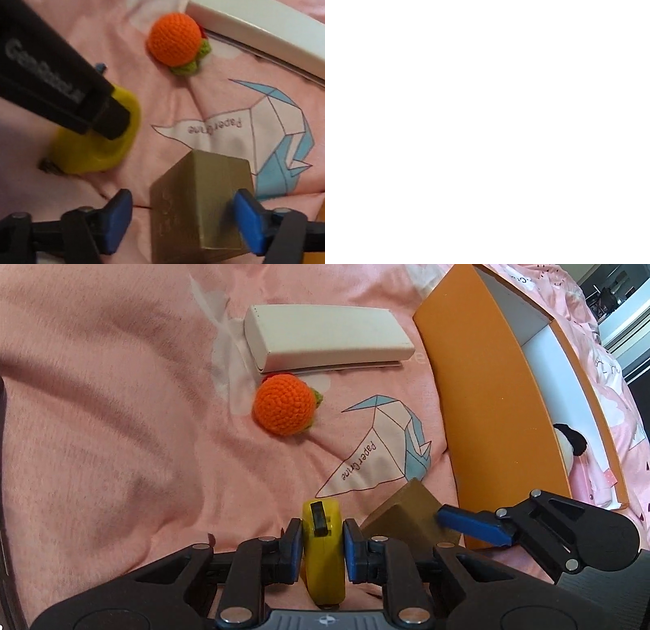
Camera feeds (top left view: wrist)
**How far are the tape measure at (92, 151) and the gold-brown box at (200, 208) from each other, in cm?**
6.6

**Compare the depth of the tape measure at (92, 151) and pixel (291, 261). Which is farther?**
tape measure at (92, 151)

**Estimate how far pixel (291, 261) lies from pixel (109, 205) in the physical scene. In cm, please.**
7.0

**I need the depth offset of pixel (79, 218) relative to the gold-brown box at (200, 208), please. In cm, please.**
-4.3

